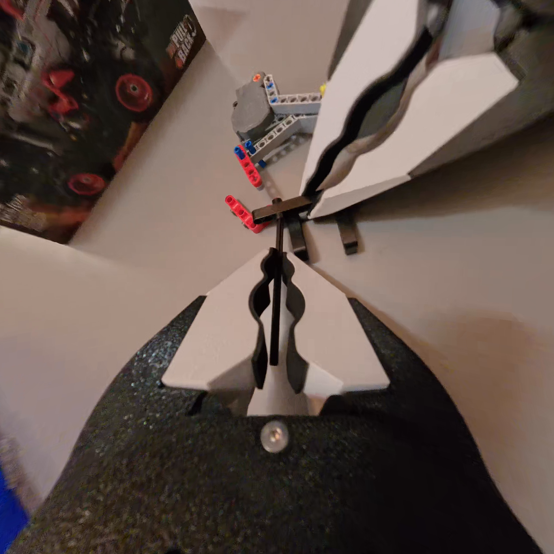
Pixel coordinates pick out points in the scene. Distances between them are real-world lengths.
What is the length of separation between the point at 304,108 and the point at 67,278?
261 millimetres

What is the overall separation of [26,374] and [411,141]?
0.34m

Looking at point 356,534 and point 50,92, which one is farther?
point 50,92

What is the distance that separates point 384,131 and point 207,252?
0.16m

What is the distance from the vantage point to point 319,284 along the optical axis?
10.4 centimetres

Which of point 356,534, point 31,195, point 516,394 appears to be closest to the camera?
point 356,534

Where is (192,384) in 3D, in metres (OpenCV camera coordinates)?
(-0.023, 0.030, 0.064)

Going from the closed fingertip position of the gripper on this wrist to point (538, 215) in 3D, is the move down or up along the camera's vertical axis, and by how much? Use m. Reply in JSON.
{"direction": "up", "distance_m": 0.019}

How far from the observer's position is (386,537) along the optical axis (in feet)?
0.12

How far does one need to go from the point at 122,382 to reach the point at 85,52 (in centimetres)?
25.9

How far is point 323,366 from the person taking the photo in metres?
0.07

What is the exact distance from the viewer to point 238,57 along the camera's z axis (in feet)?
0.74

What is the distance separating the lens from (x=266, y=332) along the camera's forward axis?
6.23 inches

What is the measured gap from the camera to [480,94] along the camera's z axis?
85 millimetres

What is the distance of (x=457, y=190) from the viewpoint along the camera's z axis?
0.14 m

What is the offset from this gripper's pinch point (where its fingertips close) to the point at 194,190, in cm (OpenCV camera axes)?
(-7.3, -6.3, 5.3)

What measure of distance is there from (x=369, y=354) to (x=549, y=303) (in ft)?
0.39

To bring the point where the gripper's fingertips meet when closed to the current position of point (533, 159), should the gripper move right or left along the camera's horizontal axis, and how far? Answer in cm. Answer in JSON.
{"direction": "right", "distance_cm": 14.8}

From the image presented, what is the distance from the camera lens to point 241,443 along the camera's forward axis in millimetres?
49

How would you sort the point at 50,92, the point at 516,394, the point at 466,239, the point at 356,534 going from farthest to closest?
the point at 50,92
the point at 466,239
the point at 516,394
the point at 356,534

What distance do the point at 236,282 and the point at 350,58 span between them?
0.373 feet

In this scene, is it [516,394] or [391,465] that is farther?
[516,394]

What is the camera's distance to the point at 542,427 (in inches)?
4.30

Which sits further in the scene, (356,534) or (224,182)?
(224,182)

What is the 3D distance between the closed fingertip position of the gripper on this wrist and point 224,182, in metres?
0.09

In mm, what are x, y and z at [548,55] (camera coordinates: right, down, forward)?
(85, -70, 73)

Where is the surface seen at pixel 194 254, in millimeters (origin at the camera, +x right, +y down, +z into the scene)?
(-67, -18, 190)
